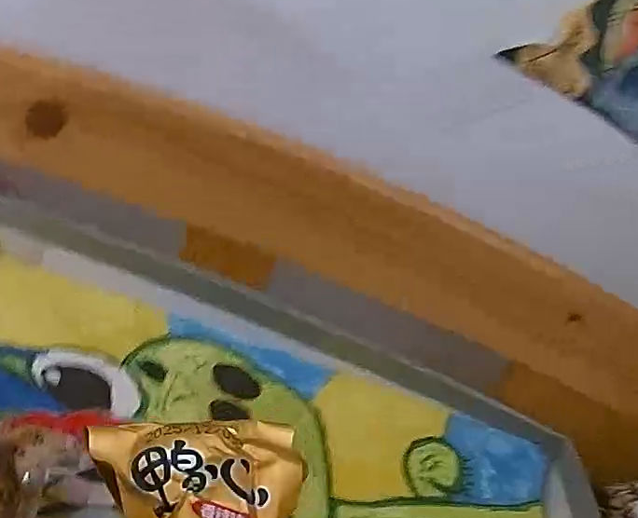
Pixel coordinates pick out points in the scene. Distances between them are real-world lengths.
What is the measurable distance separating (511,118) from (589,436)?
0.614 ft

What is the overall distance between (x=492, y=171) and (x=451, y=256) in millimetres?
88

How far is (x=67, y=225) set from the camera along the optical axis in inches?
12.94

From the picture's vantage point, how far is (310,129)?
393mm

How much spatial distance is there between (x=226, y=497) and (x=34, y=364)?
16.1cm

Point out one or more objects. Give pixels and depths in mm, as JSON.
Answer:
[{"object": "grey tray", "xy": [576, 494], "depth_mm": 334}]

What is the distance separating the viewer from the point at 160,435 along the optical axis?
16.6cm

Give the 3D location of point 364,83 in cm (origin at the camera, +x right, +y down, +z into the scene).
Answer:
(2.8, -10.0, 38.7)

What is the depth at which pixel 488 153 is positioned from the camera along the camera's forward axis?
0.40 meters

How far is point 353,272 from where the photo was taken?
345 mm

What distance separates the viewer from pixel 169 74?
37.9 cm

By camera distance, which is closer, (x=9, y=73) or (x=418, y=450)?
(x=9, y=73)

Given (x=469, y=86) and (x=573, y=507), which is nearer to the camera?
(x=573, y=507)

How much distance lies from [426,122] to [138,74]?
0.543 feet

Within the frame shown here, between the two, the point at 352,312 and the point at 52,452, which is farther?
the point at 352,312

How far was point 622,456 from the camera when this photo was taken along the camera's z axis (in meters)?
0.38

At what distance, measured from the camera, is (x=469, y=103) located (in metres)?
0.39

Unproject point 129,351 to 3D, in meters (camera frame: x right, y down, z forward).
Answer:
(-0.088, 0.043, 0.312)
